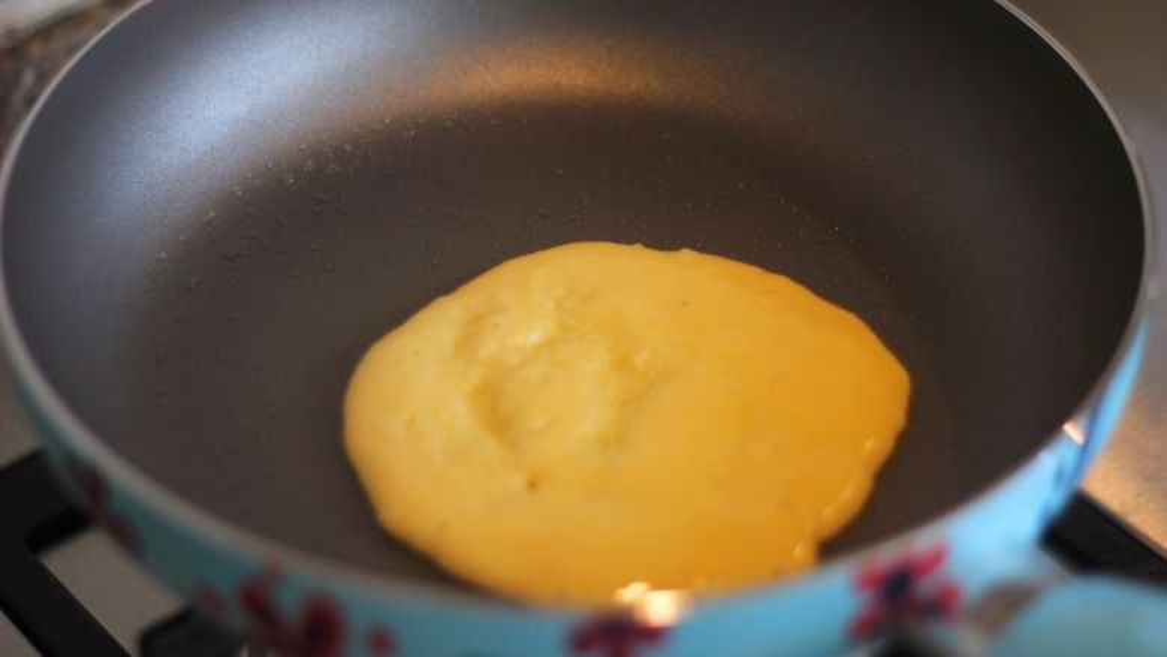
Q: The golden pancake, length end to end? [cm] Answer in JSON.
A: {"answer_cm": 11.8}
